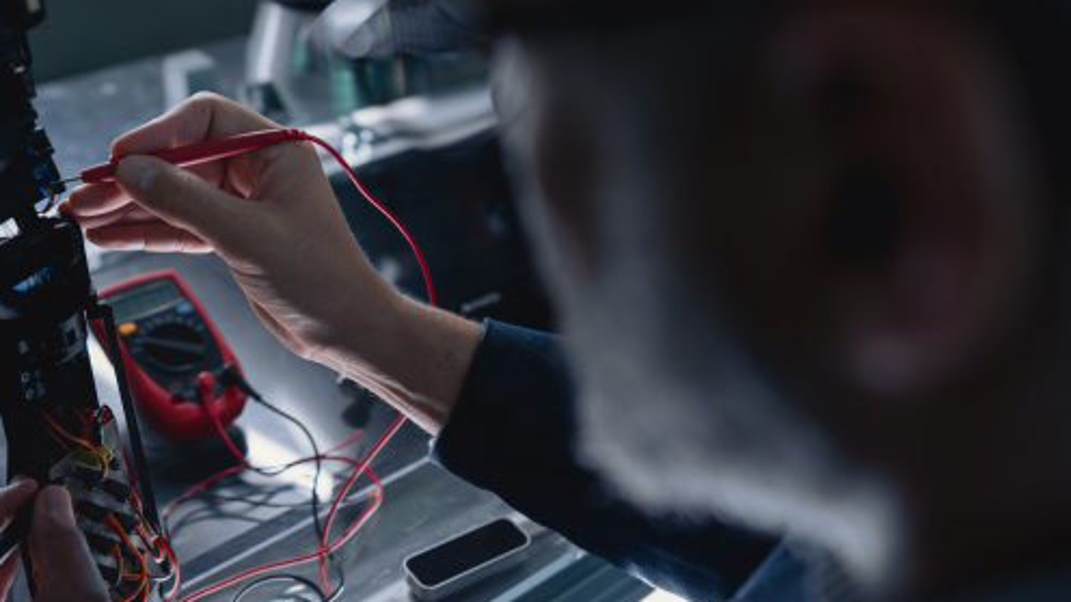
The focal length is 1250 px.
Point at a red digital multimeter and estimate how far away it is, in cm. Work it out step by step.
Position in the image: (171, 357)
Edges: (132, 279), (212, 436)
Apparent size = √((212 − 132)² + (436 − 279)²) = 176 px
Actual size ≈ 9.5 cm
Depth = focal length × actual size ÷ apparent size = 1250 × 9.5 ÷ 176 = 67.5 cm
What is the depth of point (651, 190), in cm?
41.0
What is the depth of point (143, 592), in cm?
55.0
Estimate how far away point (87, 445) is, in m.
0.530
